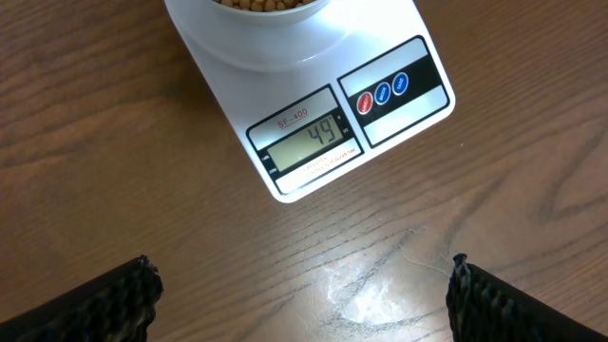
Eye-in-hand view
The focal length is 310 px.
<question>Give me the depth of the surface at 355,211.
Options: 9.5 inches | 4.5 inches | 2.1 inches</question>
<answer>9.5 inches</answer>
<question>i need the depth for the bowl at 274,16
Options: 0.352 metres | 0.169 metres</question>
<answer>0.169 metres</answer>
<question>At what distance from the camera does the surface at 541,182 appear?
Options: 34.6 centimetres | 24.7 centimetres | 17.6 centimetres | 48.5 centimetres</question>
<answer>24.7 centimetres</answer>
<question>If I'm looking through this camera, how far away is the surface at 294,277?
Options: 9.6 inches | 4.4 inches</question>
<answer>9.6 inches</answer>
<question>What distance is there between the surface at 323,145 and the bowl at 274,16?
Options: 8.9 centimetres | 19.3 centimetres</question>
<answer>8.9 centimetres</answer>
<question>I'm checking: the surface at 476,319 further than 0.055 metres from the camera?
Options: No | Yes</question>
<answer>Yes</answer>
